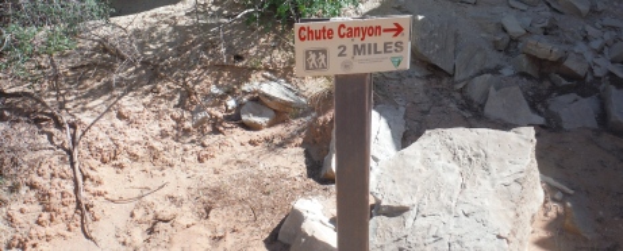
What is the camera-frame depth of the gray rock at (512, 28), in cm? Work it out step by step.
Edge pixels: (504, 16), (520, 36)
Actual span across the view ≈ 26.0 cm
Apparent span = sqrt((520 - 504)^2 + (36 - 16)^2) = 26 px
Focal length ≈ 700 px
Depth = focal length * actual span / apparent span = 700 * 26.0 / 26 = 700.0 cm
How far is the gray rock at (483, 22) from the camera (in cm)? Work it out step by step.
Edge pixels: (468, 15), (501, 28)
Actual span across the view ≈ 36.0 cm
Apparent span = sqrt((501 - 468)^2 + (28 - 15)^2) = 35 px
Depth = focal length * actual span / apparent span = 700 * 36.0 / 35 = 720.0 cm
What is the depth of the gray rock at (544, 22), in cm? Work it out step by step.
Edge pixels: (531, 24), (554, 20)
Actual span across the view ≈ 23.7 cm
Apparent span = sqrt((554 - 531)^2 + (24 - 20)^2) = 23 px
Depth = focal length * actual span / apparent span = 700 * 23.7 / 23 = 721.3 cm
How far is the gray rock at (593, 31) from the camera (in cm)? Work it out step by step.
Edge pixels: (584, 26), (602, 35)
Actual span across the view ≈ 20.9 cm
Apparent span = sqrt((602 - 584)^2 + (35 - 26)^2) = 20 px
Depth = focal length * actual span / apparent span = 700 * 20.9 / 20 = 731.5 cm
